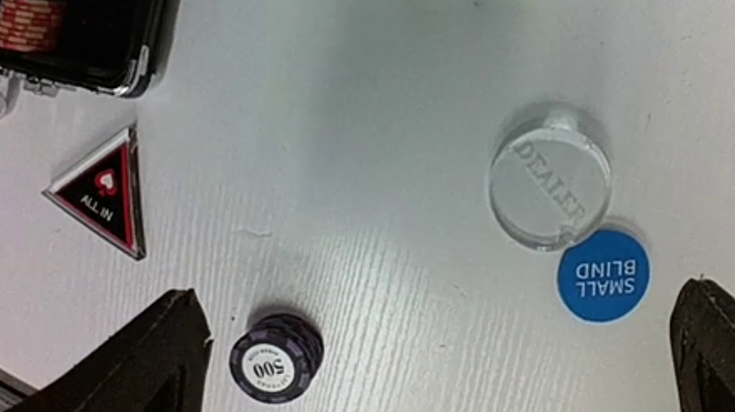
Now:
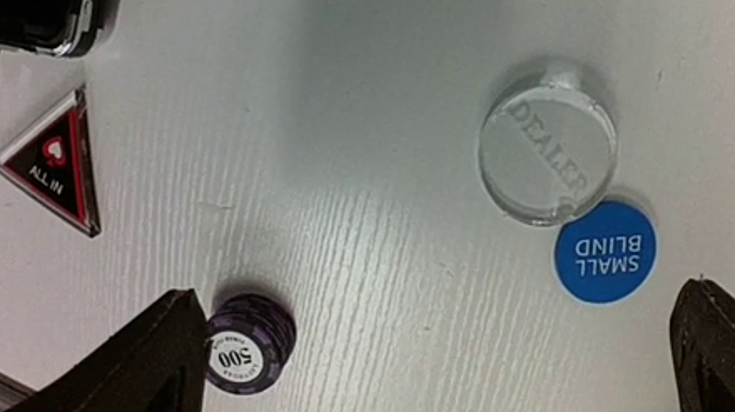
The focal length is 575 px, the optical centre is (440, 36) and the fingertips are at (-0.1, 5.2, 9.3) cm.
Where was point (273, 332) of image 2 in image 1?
[304, 345]
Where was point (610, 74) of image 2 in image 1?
[604, 117]
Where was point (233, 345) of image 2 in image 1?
[267, 357]
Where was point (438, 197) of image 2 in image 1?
[453, 226]
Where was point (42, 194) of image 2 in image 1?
[92, 220]
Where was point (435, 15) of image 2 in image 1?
[450, 67]
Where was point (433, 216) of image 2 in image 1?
[448, 243]
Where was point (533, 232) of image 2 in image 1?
[538, 257]
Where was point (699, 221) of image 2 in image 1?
[688, 246]
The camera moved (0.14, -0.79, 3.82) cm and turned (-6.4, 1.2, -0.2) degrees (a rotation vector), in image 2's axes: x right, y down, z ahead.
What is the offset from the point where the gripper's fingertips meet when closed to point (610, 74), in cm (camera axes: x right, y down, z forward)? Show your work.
Match in image 1: (604, 117)
Lens distortion: too large to triangulate
Depth by eye ≈ 25.6 cm
Right of the camera ≈ 7.8 cm
Down from the camera ≈ 1.8 cm
From the fingertips = (right, down, depth) − fingertips = (7.8, 1.8, 25.6) − (-0.1, 5.2, 9.3) = (7.9, -3.4, 16.3) cm
Is that point where the fingertips would close? no
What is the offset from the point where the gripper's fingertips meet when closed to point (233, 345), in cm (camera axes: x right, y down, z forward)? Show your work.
Match in image 1: (267, 357)
Lens distortion: significant, but it mostly cancels in the depth
Without the rotation = (267, 357) rotated by (6.4, -1.2, 0.2) degrees = (262, 279)
Parallax in y = 279 − 345 = -66 px
Pixels from centre = 279 − 36 = 243 px
Depth = (focal length × move down − pixels from centre × move ahead) ÷ parallax = (575 × (-0.79) − 243 × 3.82) ÷ (-66) = (-454.25 − 928.26) ÷ (-66) = -1382.51 ÷ (-66) = 20.9 cm
Right of the camera ≈ -8.8 cm
Down from the camera ≈ 13.1 cm
From the fingertips = (right, down, depth) − fingertips = (-8.8, 13.1, 20.9) − (-0.1, 5.2, 9.3) = (-8.7, 7.9, 11.6) cm
Is that point where the fingertips would close? no
